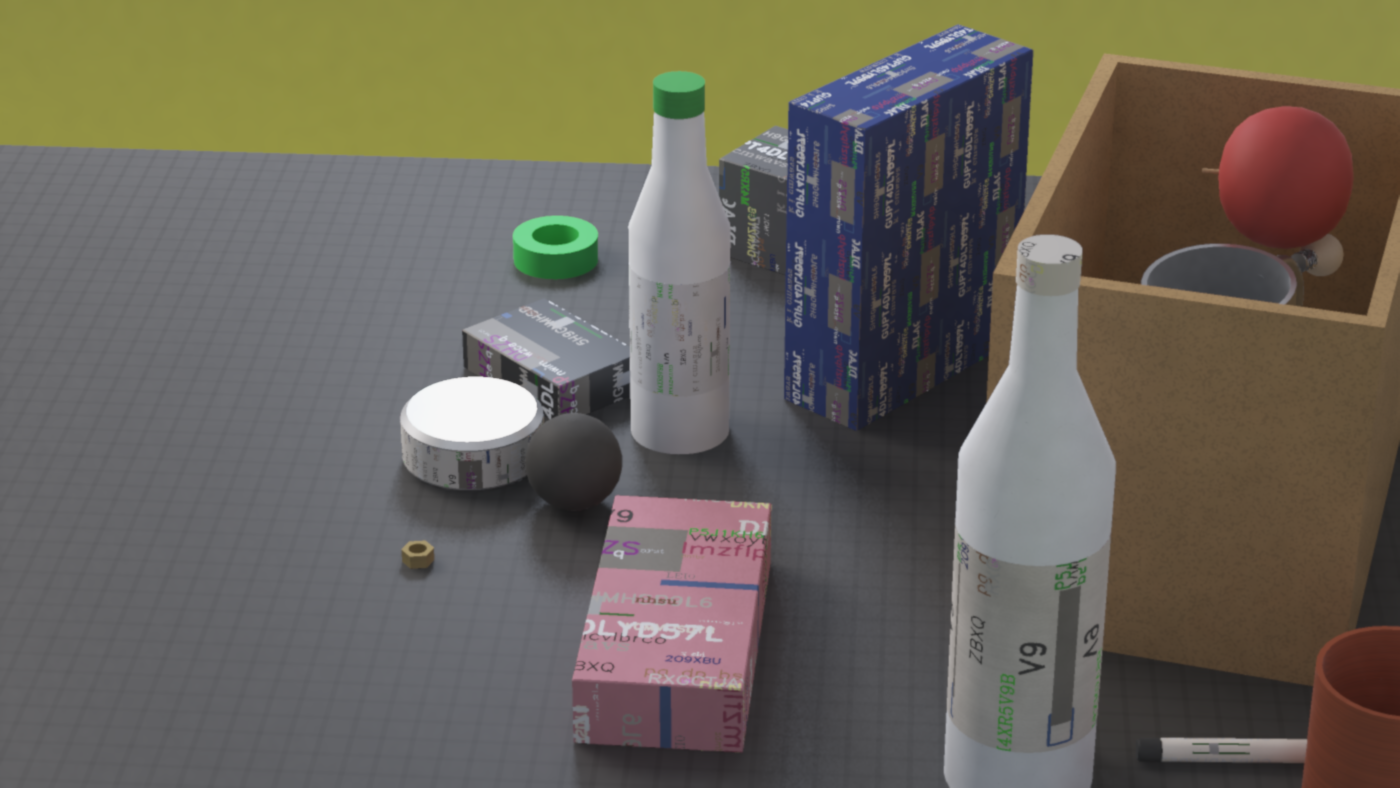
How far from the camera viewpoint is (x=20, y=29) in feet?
15.54

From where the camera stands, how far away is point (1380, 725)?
1.51 meters

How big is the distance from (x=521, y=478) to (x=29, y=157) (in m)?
0.59

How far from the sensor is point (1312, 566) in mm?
1658

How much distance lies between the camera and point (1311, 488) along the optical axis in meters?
1.64

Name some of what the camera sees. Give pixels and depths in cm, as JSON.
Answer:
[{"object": "bottle", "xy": [1031, 552], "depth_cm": 151.4}, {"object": "nut", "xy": [417, 554], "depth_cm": 179.1}]

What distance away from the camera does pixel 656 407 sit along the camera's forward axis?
6.212 feet

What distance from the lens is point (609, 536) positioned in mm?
1747

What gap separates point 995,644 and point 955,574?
0.04 meters

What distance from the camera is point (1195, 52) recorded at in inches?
183.59

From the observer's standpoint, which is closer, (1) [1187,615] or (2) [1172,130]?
(1) [1187,615]

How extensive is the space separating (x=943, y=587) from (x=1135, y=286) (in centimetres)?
24.3

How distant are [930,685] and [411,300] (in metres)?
0.54

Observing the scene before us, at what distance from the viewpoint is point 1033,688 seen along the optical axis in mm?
1552

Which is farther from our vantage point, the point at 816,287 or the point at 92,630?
the point at 816,287

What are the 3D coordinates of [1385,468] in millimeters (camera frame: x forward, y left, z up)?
(1801, -391, -42)

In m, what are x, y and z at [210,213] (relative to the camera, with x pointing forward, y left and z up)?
(2.192, 0.340, 0.125)

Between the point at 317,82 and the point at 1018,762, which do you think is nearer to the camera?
the point at 1018,762
